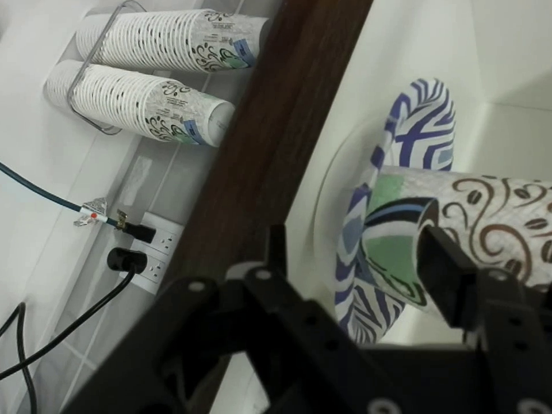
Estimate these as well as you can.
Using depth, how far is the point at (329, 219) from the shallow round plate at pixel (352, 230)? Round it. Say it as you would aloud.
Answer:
four centimetres
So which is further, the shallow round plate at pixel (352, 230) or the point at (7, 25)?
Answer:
the point at (7, 25)
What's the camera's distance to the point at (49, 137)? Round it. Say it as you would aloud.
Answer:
seventy-five centimetres
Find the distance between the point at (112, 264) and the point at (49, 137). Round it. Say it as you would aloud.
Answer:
twenty-nine centimetres
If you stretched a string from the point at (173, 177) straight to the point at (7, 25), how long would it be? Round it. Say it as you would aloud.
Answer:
thirty-four centimetres
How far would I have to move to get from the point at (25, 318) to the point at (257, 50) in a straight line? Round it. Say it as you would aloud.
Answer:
sixty-four centimetres
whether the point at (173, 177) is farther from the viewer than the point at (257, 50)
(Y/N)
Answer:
Y
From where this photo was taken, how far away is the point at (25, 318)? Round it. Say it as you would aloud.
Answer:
seventy-seven centimetres
